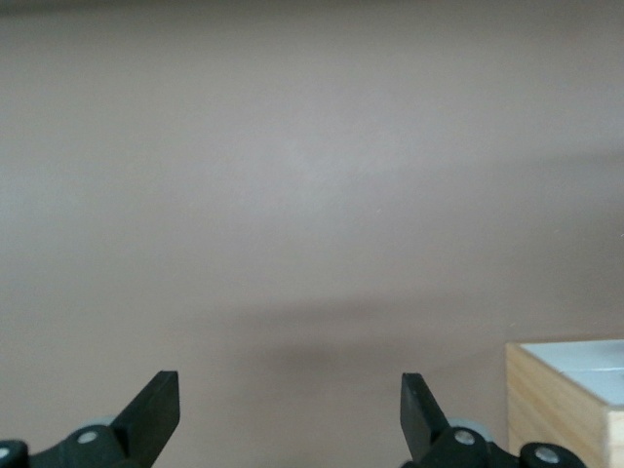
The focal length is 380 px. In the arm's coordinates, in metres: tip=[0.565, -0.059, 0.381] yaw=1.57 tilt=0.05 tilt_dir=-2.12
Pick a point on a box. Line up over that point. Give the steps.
Box: pixel (561, 405)
Going straight down, the gripper lands at: (319, 264)
Offset right in the picture ≈ 0.274 m
Offset up in the picture ≈ -0.146 m
Picture right, in the arm's axes = (cos(yaw), sin(yaw)) = (cos(1.57), sin(1.57)) = (0.001, 1.000)
Picture up, in the arm's axes = (-sin(yaw), cos(yaw)) = (-1.000, 0.001)
Move = offset right × picture right + offset up × picture up = 0.274 × (0.001, 1.000) + (-0.146) × (-1.000, 0.001) = (0.146, 0.274) m
Goal = tip + move = (0.565, -0.059) + (0.146, 0.274) = (0.711, 0.215) m
Length of the move = √(0.146² + 0.274²) = 0.310 m
Lined up before moving (within 0.02 m)? 0.310 ≥ 0.02, so no
